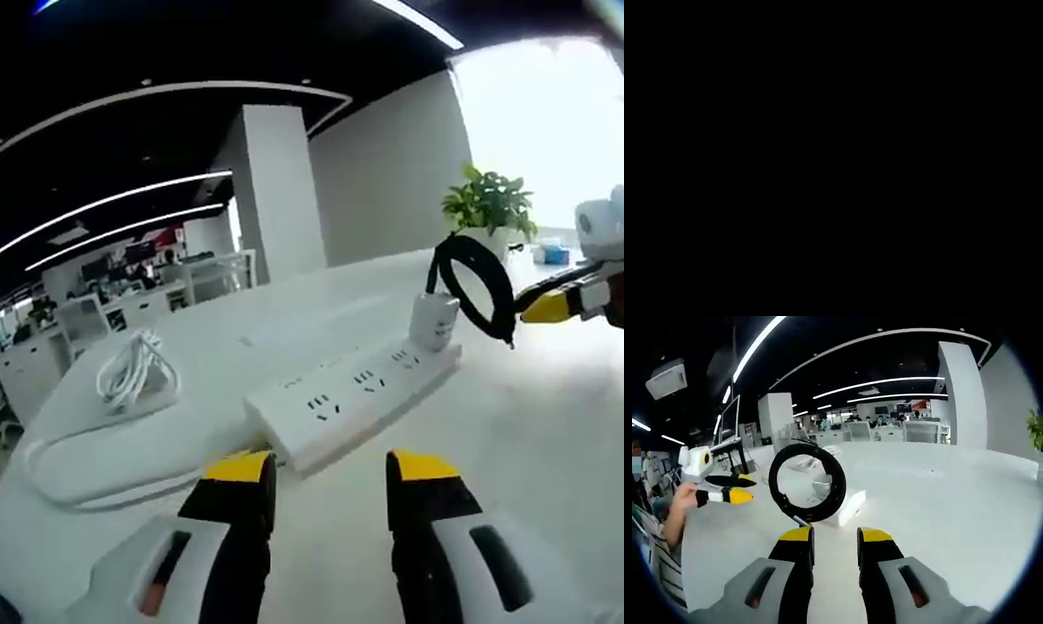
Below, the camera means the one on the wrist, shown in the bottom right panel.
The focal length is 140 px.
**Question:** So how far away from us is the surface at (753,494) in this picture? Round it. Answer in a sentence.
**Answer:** The distance from the camera to the surface at (753,494) is 0.34 m.

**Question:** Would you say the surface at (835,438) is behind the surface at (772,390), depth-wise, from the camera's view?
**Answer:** No

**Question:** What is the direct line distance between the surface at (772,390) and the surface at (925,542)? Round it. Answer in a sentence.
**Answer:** Measured in 3D, the distance from the surface at (772,390) to the surface at (925,542) is 5.30 m.

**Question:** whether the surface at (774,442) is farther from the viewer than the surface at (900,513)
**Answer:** Yes

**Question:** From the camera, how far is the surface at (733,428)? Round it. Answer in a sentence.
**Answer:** From where the picture was taken, the surface at (733,428) is about 0.55 m away.

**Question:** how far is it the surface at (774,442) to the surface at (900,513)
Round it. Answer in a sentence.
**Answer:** Measured in 3D, the distance from the surface at (774,442) to the surface at (900,513) is 4.60 m.

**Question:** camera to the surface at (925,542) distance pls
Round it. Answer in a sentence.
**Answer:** The distance from the camera to the surface at (925,542) is 0.14 m.

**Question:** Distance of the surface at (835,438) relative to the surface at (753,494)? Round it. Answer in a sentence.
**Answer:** The surface at (835,438) lies at a distance from the surface at (753,494) of about 2.59 m.

